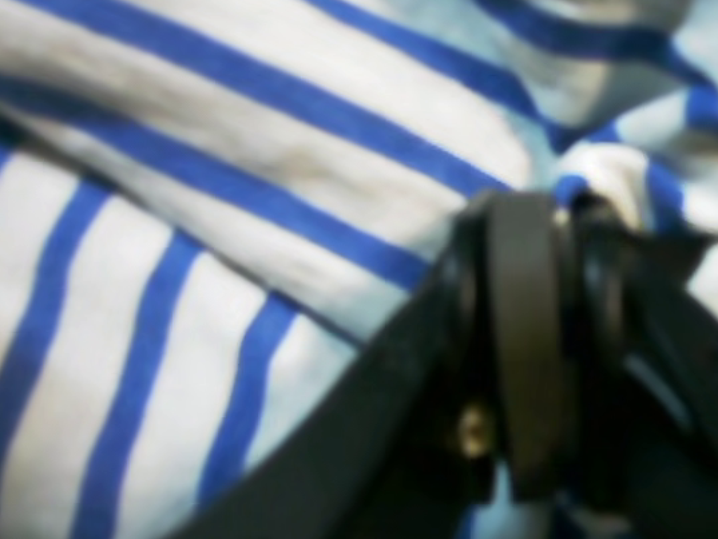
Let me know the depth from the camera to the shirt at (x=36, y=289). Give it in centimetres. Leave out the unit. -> 14.6
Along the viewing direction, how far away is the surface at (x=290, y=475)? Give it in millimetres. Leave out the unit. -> 70
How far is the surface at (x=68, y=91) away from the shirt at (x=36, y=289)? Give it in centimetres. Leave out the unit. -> 3.4
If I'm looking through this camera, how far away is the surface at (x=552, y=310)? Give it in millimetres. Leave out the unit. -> 91
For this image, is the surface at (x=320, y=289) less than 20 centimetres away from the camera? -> Yep
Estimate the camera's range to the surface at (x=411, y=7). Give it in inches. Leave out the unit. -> 4.9
